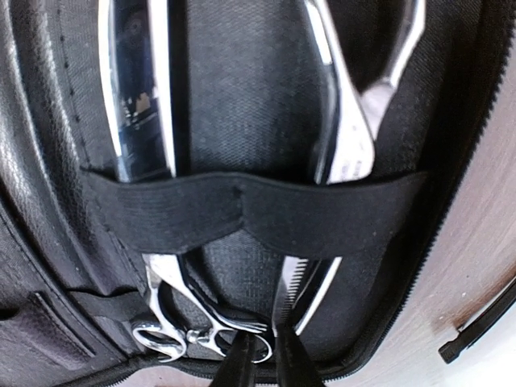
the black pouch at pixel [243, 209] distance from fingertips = 0.062 m
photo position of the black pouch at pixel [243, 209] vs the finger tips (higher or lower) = higher
